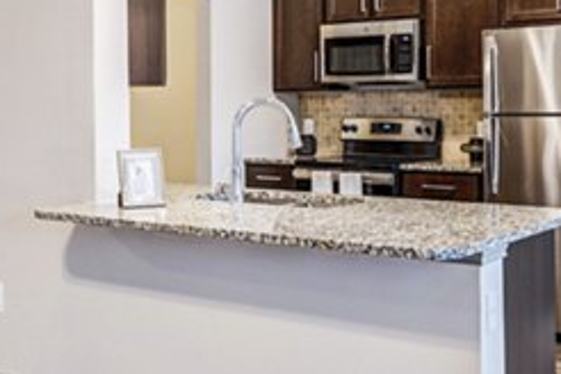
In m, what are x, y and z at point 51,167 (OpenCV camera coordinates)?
(-0.88, -0.08, 3.55)

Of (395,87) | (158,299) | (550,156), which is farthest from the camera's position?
(395,87)

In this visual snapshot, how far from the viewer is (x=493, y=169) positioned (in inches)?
190

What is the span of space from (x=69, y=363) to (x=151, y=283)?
0.57 m

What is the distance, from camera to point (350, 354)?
2776mm

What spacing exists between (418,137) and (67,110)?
2.88 m

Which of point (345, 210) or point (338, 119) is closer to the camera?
point (345, 210)

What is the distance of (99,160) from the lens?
341 cm

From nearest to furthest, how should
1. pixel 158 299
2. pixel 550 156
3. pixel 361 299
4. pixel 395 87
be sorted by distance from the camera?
pixel 361 299 < pixel 158 299 < pixel 550 156 < pixel 395 87

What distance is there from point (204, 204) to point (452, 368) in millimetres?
1088

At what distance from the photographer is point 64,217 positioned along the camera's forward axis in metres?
3.12

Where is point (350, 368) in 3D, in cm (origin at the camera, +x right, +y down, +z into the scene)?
(21, 53, 278)

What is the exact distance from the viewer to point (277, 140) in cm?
628

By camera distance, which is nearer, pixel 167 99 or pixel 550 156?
pixel 550 156

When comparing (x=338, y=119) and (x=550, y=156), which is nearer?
(x=550, y=156)

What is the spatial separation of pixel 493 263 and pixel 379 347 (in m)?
0.42

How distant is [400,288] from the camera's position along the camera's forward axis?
2.65 meters

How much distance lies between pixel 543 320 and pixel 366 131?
307 cm

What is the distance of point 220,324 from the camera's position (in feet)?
10.0

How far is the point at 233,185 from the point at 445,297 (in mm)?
1058

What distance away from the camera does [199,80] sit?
5769mm

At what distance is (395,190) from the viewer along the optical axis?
5311 mm

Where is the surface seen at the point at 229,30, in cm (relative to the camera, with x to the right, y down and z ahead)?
(-33, -100, 583)
